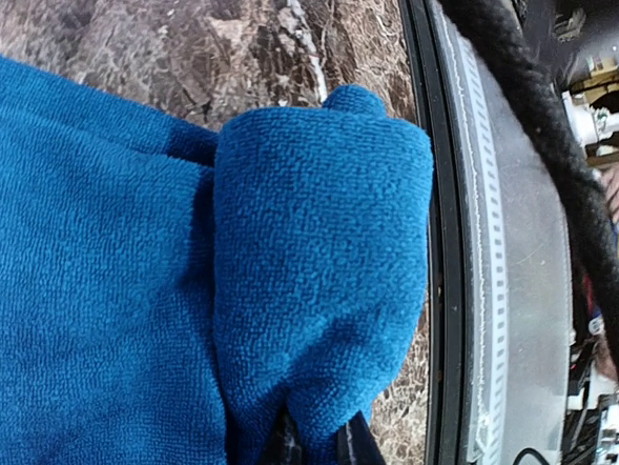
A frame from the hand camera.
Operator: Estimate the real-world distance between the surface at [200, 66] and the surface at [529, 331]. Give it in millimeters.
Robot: 357
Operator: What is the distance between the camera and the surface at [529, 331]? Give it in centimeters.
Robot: 30.5
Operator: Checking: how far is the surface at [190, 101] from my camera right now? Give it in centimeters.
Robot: 10.7
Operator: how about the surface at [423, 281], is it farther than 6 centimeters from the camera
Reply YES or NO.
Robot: YES
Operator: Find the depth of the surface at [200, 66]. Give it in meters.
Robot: 0.110
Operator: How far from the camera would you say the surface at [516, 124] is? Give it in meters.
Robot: 0.366
